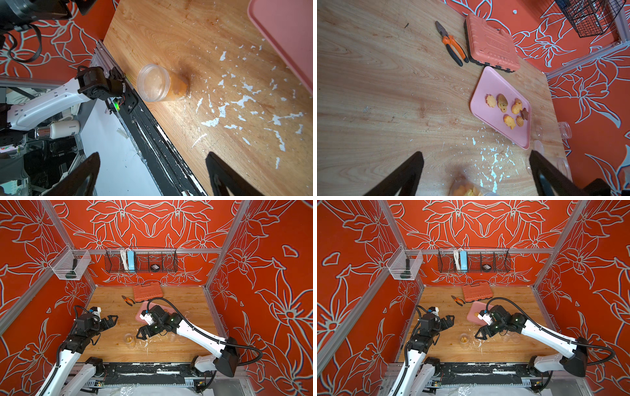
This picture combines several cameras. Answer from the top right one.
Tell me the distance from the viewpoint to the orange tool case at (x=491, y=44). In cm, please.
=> About 44.5 centimeters.
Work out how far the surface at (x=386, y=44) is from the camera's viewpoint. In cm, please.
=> About 28.0 centimeters.
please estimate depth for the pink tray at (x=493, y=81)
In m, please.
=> About 0.462 meters.
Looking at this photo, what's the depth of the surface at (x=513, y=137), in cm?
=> About 42.2 centimeters.
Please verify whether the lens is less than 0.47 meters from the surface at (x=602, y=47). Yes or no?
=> No.
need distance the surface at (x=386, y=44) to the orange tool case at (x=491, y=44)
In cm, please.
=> About 34.6 centimeters.
